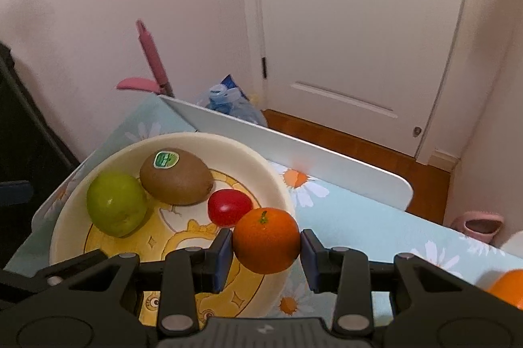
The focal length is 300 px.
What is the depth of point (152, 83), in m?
0.479
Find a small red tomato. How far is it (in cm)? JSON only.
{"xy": [227, 205], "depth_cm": 22.3}
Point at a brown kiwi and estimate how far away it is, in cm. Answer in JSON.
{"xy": [174, 176], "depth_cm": 23.2}
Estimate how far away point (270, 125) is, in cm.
146.8
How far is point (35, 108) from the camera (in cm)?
46.4
